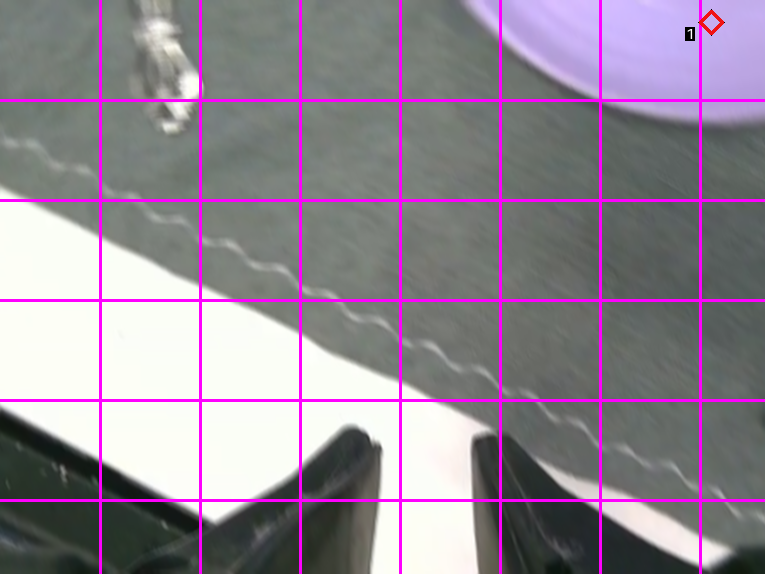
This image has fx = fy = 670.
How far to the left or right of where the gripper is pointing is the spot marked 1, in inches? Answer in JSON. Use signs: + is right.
{"right_in": 3.5}

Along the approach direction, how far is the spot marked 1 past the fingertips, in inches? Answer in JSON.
{"result_in": 5.1}

